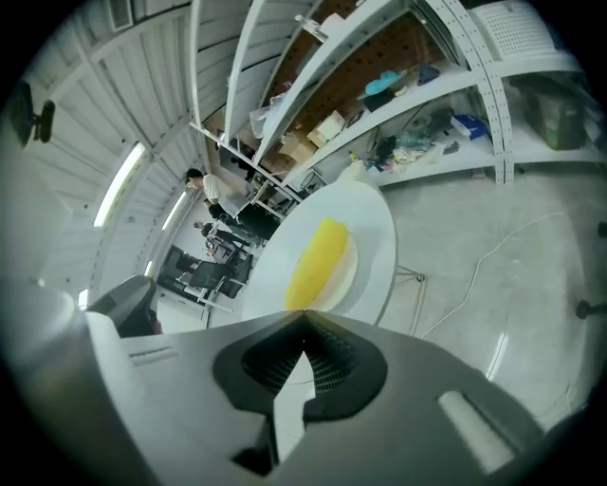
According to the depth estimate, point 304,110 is 3.8 ft from the camera.
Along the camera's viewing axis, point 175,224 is 12.3 ft out.
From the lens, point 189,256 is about 13.2 ft away.
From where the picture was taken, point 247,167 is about 6.5 ft away.
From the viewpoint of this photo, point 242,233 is 9.9 ft away.
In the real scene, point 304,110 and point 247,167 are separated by 4.1 ft, point to point.
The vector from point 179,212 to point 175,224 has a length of 1.7 ft.
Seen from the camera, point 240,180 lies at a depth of 11.5 ft.
